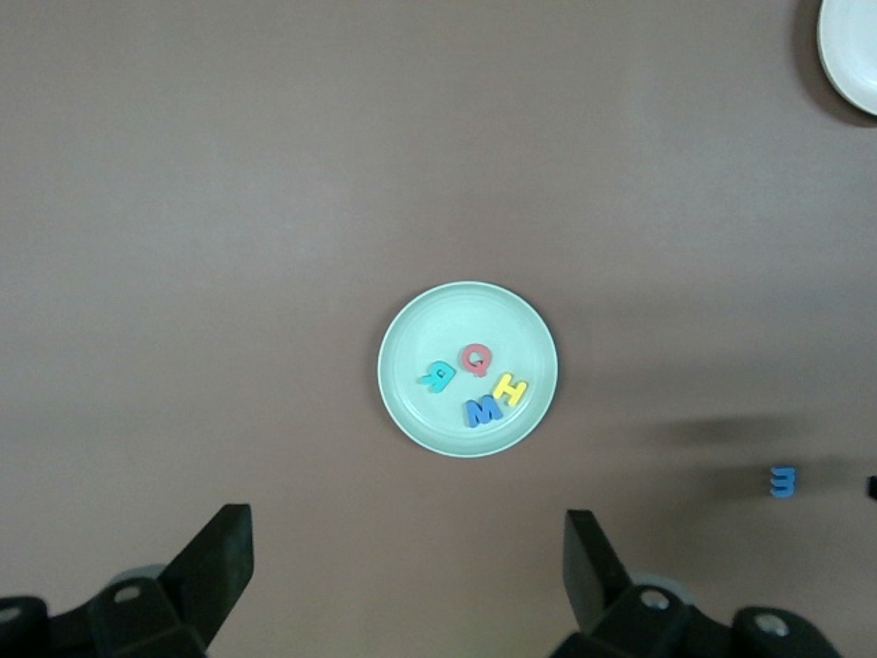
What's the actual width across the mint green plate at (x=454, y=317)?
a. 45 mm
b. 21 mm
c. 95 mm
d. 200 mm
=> d
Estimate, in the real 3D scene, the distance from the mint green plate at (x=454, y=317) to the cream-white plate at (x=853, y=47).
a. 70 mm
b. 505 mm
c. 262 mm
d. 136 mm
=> b
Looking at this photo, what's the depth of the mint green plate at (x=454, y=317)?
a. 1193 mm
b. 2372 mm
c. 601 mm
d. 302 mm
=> c
